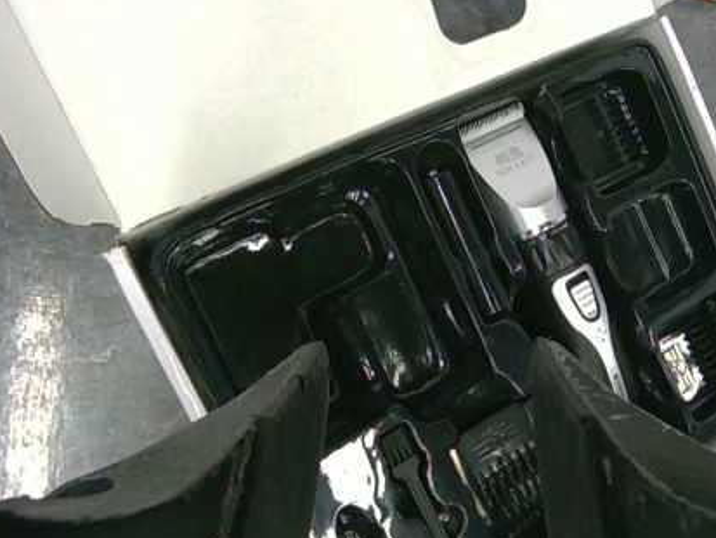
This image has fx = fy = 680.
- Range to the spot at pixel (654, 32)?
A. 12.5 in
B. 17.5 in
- A.
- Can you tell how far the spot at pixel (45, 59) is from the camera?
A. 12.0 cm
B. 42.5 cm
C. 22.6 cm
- C.
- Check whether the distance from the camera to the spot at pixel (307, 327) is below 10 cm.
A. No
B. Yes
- A.
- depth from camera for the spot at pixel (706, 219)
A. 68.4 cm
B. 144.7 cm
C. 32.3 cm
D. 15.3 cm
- C.
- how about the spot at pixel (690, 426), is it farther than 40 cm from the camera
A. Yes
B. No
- B.
